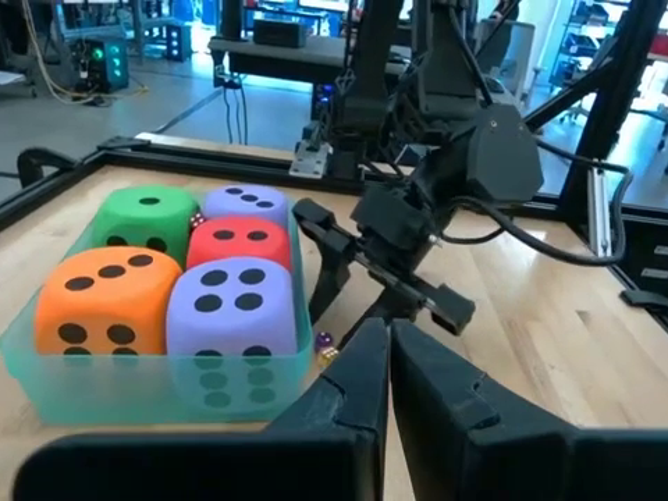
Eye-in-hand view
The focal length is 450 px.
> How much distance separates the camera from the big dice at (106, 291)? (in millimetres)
The depth is 286 mm.
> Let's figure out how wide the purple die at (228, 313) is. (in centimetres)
It measures about 7.7 cm.
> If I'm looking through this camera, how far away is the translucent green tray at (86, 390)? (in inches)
I'd say 11.2 in.
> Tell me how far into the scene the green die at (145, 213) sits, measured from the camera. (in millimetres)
The camera is 388 mm from the green die at (145, 213).
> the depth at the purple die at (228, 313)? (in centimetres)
It's 27.5 cm away.
